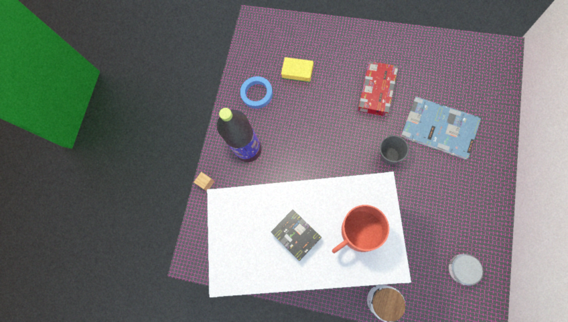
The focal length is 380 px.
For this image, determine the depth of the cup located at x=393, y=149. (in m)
1.199

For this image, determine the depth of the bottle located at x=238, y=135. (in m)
1.012

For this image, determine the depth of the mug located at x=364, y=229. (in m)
0.816

